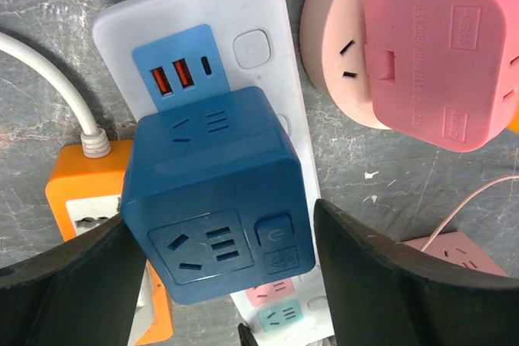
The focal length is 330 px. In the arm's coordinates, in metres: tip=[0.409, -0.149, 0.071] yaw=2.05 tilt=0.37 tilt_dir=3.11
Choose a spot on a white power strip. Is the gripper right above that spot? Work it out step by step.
White power strip: pixel (219, 17)
Where the gripper would land: (231, 208)
Offset right in the picture ~ 0.001 m
Offset up in the picture ~ 0.075 m
Picture right, in the arm's axes = (cos(yaw), sin(yaw)) = (cos(2.05), sin(2.05)) = (-0.461, 0.887)
Picture up, in the arm's axes = (-sin(yaw), cos(yaw)) = (-0.887, -0.461)
Move = offset right * picture right + offset up * picture up = 0.001 * (-0.461, 0.887) + 0.075 * (-0.887, -0.461) = (-0.067, -0.034) m
New position = tip + move = (0.409, -0.149) + (-0.067, -0.034) = (0.342, -0.183) m
Distance to move = sqrt((-0.067)**2 + (-0.034)**2) = 0.075 m
Lined up (within 0.02 m)? 0.075 >= 0.02, so no
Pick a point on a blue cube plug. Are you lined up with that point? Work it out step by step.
Blue cube plug: pixel (215, 215)
Where the gripper would land: (231, 208)
Offset right in the picture ~ -0.011 m
Offset up in the picture ~ 0.023 m, after correcting for the viewing angle (in raw pixels, the point is below the landing spot)
Picture right, in the arm's axes = (cos(yaw), sin(yaw)) = (cos(2.05), sin(2.05)) = (-0.461, 0.887)
Picture up, in the arm's axes = (-sin(yaw), cos(yaw)) = (-0.887, -0.461)
Move = offset right * picture right + offset up * picture up = -0.011 * (-0.461, 0.887) + 0.023 * (-0.887, -0.461) = (-0.015, -0.020) m
New position = tip + move = (0.409, -0.149) + (-0.015, -0.020) = (0.394, -0.169) m
Distance to move = sqrt((-0.015)**2 + (-0.020)**2) = 0.025 m
Lined up (within 0.02 m)? 0.025 >= 0.02, so no
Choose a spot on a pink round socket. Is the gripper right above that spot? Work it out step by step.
Pink round socket: pixel (332, 27)
Where the gripper would land: (231, 208)
Offset right in the picture ~ 0.050 m
Offset up in the picture ~ 0.070 m
Picture right, in the arm's axes = (cos(yaw), sin(yaw)) = (cos(2.05), sin(2.05)) = (-0.461, 0.887)
Picture up, in the arm's axes = (-sin(yaw), cos(yaw)) = (-0.887, -0.461)
Move = offset right * picture right + offset up * picture up = 0.050 * (-0.461, 0.887) + 0.070 * (-0.887, -0.461) = (-0.085, 0.012) m
New position = tip + move = (0.409, -0.149) + (-0.085, 0.012) = (0.324, -0.137) m
Distance to move = sqrt((-0.085)**2 + 0.012**2) = 0.086 m
Lined up (within 0.02 m)? 0.086 >= 0.02, so no
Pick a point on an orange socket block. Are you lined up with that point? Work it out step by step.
Orange socket block: pixel (84, 178)
Where the gripper would land: (231, 208)
Offset right in the picture ~ -0.067 m
Offset up in the picture ~ 0.005 m
Picture right, in the arm's axes = (cos(yaw), sin(yaw)) = (cos(2.05), sin(2.05)) = (-0.461, 0.887)
Picture up, in the arm's axes = (-sin(yaw), cos(yaw)) = (-0.887, -0.461)
Move = offset right * picture right + offset up * picture up = -0.067 * (-0.461, 0.887) + 0.005 * (-0.887, -0.461) = (0.026, -0.062) m
New position = tip + move = (0.409, -0.149) + (0.026, -0.062) = (0.435, -0.211) m
Distance to move = sqrt(0.026**2 + (-0.062)**2) = 0.067 m
Lined up (within 0.02 m)? 0.067 >= 0.02, so no
